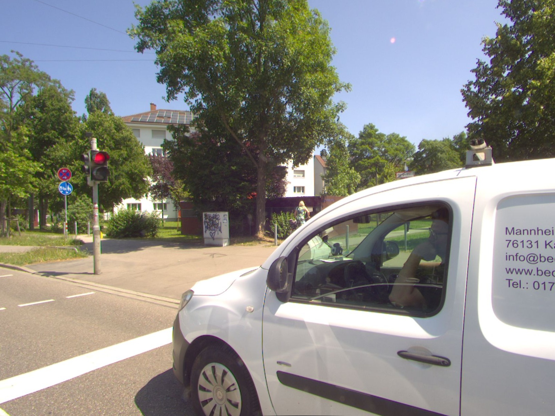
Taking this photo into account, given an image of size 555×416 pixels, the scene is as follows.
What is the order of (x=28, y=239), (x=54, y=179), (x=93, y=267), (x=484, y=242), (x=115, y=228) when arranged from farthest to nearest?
1. (x=54, y=179)
2. (x=115, y=228)
3. (x=28, y=239)
4. (x=93, y=267)
5. (x=484, y=242)

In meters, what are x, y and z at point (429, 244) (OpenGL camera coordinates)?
(0.80, -0.19, -1.74)

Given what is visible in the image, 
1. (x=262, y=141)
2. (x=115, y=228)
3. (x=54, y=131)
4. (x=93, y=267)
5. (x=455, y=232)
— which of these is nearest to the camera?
(x=455, y=232)

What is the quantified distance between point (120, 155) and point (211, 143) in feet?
55.9

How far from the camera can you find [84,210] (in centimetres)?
2690

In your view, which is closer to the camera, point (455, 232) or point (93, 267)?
point (455, 232)

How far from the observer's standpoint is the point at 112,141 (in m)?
29.7

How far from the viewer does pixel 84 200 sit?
27.2 metres

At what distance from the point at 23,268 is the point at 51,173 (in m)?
28.5

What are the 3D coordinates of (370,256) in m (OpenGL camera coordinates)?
(0.92, -0.46, -3.29)

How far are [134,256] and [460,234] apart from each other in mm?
11600

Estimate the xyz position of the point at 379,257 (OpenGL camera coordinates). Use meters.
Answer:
(1.00, -0.46, -3.25)

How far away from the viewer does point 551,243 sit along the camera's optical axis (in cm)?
131

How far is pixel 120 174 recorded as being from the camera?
2985cm

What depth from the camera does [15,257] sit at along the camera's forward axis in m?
11.4

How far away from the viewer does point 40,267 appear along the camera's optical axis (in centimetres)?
1004

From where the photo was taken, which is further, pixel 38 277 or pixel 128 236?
pixel 128 236

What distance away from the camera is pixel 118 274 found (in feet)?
29.0

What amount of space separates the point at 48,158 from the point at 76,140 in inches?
209

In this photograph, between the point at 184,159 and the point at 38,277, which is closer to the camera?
the point at 38,277

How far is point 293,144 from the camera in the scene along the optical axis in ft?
52.4

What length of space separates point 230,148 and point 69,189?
801 centimetres

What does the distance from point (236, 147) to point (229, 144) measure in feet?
2.07
